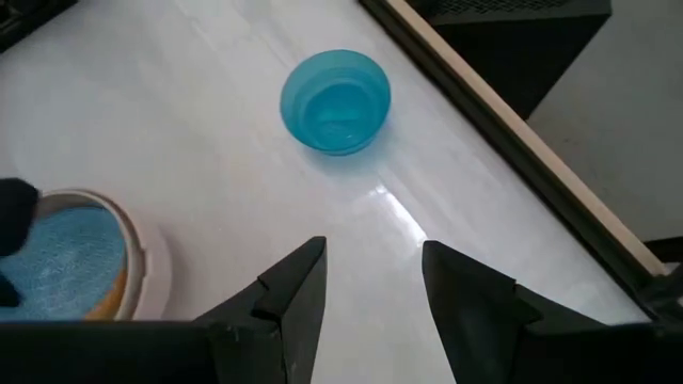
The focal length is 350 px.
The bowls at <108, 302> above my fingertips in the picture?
no

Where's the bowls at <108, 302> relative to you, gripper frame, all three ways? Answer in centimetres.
21.0 cm to the left, 13.3 cm down, 14.4 cm forward

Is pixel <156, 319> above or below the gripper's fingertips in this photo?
below

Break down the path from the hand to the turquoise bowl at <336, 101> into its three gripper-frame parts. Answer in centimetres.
1.8 cm to the left, 1.3 cm up, 32.7 cm forward

